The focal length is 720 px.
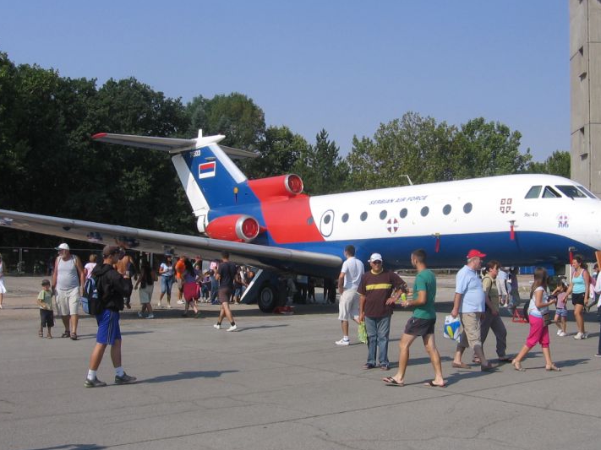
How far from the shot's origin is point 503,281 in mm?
21187

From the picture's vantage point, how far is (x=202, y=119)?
64.1 m

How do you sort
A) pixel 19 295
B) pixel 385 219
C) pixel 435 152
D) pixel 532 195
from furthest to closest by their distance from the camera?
pixel 435 152
pixel 19 295
pixel 385 219
pixel 532 195

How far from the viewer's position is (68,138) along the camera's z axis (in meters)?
48.6

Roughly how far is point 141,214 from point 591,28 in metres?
31.5

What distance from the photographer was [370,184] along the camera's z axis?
68.0 m

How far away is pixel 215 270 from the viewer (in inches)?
1034

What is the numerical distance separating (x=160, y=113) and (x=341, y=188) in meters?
23.7

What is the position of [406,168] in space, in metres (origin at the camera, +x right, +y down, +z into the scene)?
(9.97, -5.35, 67.33)

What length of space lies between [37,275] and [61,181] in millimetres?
13773

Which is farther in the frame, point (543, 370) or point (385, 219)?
point (385, 219)

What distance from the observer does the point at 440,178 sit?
7007cm

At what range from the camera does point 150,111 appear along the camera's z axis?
5355 cm

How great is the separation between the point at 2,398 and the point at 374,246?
1349cm

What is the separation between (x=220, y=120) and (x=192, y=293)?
152 ft

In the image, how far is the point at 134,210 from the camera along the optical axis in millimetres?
50662

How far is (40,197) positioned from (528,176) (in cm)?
4030

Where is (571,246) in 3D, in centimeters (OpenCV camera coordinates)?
(625, 51, 1631)

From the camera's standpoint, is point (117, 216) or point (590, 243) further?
point (117, 216)

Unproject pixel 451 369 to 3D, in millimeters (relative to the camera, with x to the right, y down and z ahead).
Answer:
(2265, 2164, 10679)

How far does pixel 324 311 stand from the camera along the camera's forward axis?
22091 millimetres

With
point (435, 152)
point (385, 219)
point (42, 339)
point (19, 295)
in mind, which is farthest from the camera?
point (435, 152)
